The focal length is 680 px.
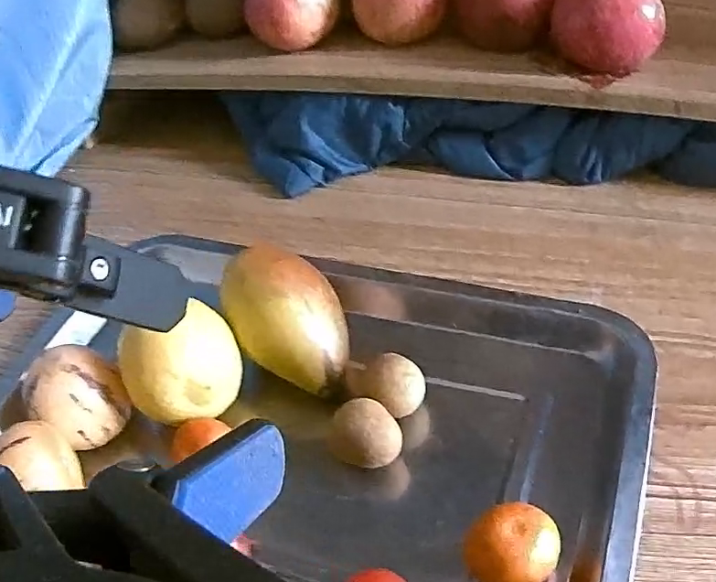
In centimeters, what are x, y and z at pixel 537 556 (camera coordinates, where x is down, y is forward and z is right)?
(9.1, 21.5, 5.8)

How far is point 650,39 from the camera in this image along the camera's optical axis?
35.6cm

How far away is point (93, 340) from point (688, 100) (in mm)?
364

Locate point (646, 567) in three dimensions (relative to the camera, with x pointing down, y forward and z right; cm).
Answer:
(10.5, 22.3, 10.2)

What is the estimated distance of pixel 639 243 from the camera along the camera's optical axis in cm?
36.2

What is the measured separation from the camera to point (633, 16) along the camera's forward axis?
1.139 feet

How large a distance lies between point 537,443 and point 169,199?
0.304 metres

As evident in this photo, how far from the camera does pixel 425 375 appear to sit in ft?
1.029

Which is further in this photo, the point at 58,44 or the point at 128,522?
the point at 58,44

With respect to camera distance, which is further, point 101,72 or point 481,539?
point 101,72

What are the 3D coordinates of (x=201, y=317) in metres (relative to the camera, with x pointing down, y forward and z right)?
(0.012, 0.287, -0.067)

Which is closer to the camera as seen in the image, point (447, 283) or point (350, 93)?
point (447, 283)

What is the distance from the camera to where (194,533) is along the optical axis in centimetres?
7.7

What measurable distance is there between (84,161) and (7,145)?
9.2 cm

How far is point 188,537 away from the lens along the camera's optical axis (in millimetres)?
76

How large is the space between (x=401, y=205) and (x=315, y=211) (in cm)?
5.4

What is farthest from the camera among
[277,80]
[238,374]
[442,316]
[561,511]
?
[277,80]

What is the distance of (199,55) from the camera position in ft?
1.572

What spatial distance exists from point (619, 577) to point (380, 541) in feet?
0.299

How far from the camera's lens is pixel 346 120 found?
0.437 metres

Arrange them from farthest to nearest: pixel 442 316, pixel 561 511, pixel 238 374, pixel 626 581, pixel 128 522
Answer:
1. pixel 442 316
2. pixel 238 374
3. pixel 561 511
4. pixel 626 581
5. pixel 128 522

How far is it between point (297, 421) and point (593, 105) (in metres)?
0.245

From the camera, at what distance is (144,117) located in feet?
1.856
